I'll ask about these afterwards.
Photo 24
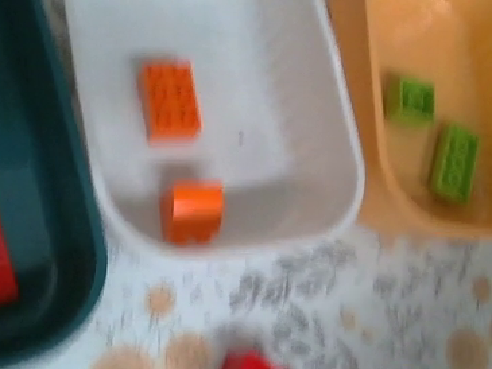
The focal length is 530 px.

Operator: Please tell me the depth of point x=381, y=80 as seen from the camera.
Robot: About 43.7 centimeters
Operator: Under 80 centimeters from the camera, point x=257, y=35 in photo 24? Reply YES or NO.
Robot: YES
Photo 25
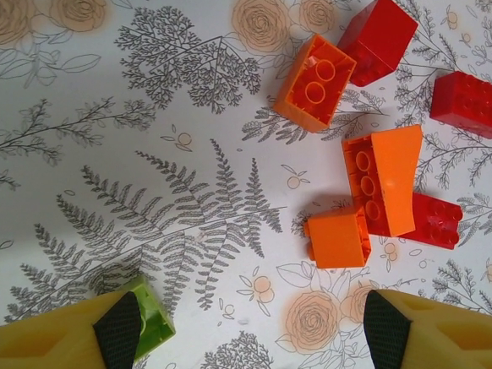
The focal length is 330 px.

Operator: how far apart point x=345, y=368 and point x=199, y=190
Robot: About 15.4 centimeters
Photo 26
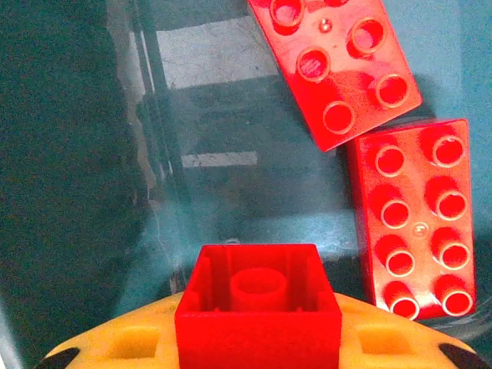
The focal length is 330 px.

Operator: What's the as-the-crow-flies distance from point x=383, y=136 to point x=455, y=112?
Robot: About 3.3 centimeters
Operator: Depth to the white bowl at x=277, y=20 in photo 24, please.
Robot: About 38.4 centimeters
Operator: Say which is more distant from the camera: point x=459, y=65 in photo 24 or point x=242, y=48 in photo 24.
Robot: Point x=459, y=65 in photo 24
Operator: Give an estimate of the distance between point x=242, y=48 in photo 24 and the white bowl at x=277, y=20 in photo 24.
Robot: About 3.1 centimeters
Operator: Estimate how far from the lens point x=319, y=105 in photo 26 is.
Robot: About 9.5 centimeters
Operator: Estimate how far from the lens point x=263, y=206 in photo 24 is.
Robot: About 36.1 centimeters
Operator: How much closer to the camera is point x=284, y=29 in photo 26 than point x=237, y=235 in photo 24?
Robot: 25.7 centimeters
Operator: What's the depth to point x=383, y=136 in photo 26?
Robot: About 9.6 centimeters
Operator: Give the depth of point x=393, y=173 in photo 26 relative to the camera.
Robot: About 9.7 centimeters
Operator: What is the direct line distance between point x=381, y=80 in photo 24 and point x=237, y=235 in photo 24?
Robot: About 18.6 centimeters
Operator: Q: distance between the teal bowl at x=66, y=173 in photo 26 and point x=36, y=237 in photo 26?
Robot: About 1.9 centimeters
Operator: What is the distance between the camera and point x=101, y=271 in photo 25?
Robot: About 17.6 centimeters
